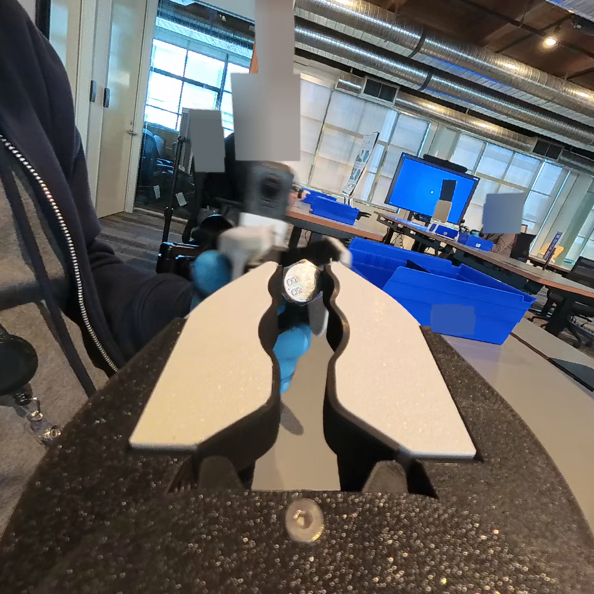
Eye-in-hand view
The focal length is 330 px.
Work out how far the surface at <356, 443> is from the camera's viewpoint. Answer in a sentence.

It's about 7.1 centimetres away.

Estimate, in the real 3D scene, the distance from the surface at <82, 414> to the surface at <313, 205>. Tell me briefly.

Around 206.9 centimetres, point to point.

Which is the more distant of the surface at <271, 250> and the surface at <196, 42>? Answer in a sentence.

The surface at <196, 42> is farther.

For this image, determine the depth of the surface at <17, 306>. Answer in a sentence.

The camera is 21.4 centimetres from the surface at <17, 306>.

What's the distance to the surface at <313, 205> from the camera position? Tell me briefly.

Roughly 204.6 centimetres from the viewpoint.

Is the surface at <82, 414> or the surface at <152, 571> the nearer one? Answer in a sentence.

The surface at <152, 571> is in front.

